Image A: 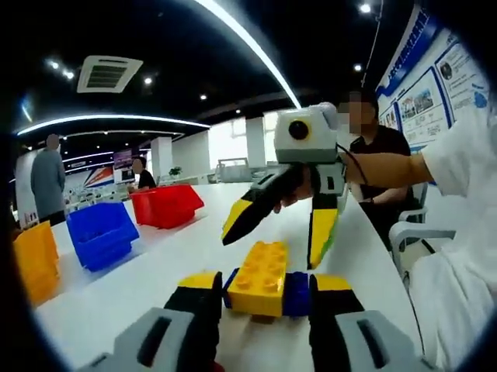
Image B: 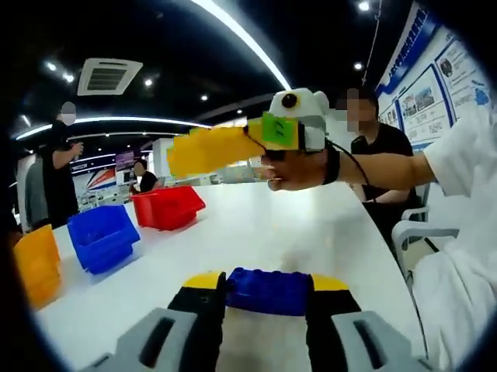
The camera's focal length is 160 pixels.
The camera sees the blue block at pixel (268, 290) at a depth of 0.108 m.
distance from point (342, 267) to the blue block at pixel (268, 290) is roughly 0.094 m
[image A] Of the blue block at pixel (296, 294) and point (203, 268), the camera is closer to the blue block at pixel (296, 294).
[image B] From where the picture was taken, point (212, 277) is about 0.092 m away.
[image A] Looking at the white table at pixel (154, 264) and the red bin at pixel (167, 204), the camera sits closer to the white table.
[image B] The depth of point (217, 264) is 0.181 m.
